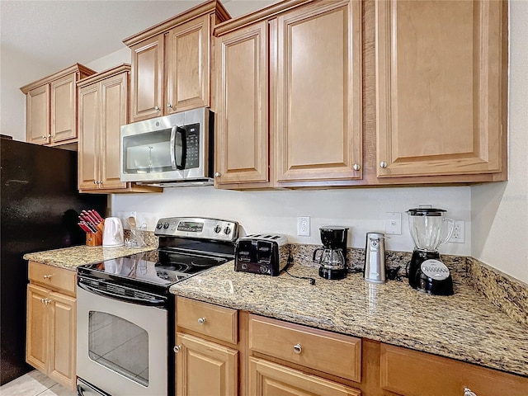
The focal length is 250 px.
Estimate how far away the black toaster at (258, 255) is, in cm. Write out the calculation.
Edges: (234, 255), (289, 255)
Real size ≈ 30.9 cm
Apparent size = 289 - 234 = 55 px
Distance = focal length × real size / apparent size = 250 × 30.9 / 55 = 140.5 cm
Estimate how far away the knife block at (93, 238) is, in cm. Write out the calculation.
Edges: (85, 238), (102, 238)
Real size ≈ 14.7 cm
Apparent size = 102 - 85 = 17 px
Distance = focal length × real size / apparent size = 250 × 14.7 / 17 = 216.2 cm
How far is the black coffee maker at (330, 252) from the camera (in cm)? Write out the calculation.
Edges: (330, 226), (329, 279)
Real size ≈ 28.0 cm
Apparent size = √((330 - 329)² + (279 - 226)²) = 53 px
Distance = focal length × real size / apparent size = 250 × 28.0 / 53 = 132.1 cm
